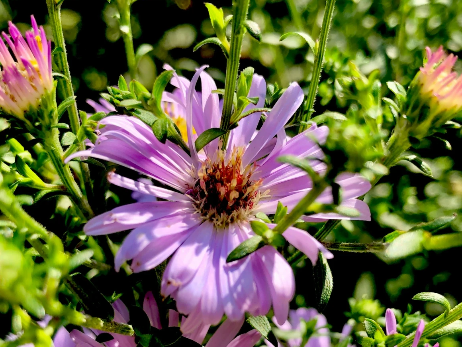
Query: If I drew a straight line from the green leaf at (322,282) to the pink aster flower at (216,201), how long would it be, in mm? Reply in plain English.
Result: The Euclidean distance from the green leaf at (322,282) to the pink aster flower at (216,201) measures 22 mm.
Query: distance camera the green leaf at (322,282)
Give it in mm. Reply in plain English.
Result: In camera coordinates, the green leaf at (322,282) has a depth of 112 mm.
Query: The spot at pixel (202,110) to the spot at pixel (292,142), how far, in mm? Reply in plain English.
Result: From the spot at pixel (202,110) to the spot at pixel (292,142) it is 15 mm.
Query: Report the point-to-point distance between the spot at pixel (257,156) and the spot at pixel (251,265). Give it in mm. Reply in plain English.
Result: Measured point to point, the spot at pixel (257,156) and the spot at pixel (251,265) are 25 mm apart.
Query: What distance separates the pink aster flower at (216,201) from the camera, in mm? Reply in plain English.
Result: The pink aster flower at (216,201) lies at roughly 125 mm from the camera.
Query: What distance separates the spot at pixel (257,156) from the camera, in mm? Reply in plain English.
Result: The depth of the spot at pixel (257,156) is 128 mm.
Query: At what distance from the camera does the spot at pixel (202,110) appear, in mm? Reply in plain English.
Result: The depth of the spot at pixel (202,110) is 125 mm.
